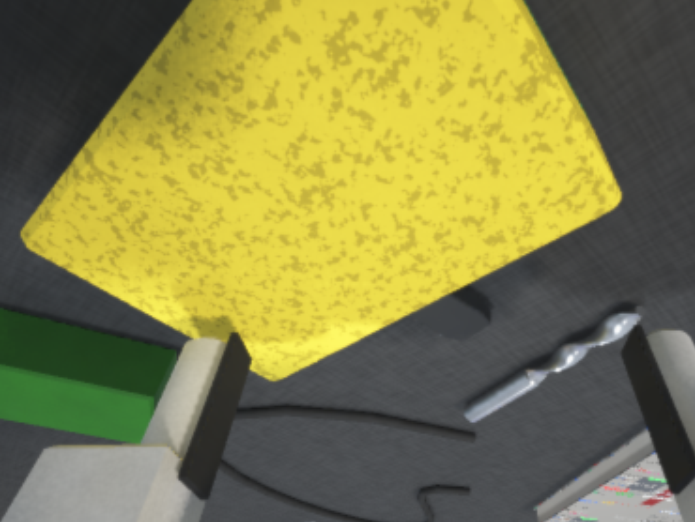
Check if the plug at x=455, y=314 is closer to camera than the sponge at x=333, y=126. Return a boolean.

False

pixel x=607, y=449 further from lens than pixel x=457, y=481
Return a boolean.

False

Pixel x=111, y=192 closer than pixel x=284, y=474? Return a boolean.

True

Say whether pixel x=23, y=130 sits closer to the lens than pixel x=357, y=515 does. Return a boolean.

True

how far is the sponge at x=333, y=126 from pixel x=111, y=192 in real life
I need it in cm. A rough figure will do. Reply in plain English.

Approximately 4 cm.

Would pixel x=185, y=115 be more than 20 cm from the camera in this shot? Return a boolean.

False

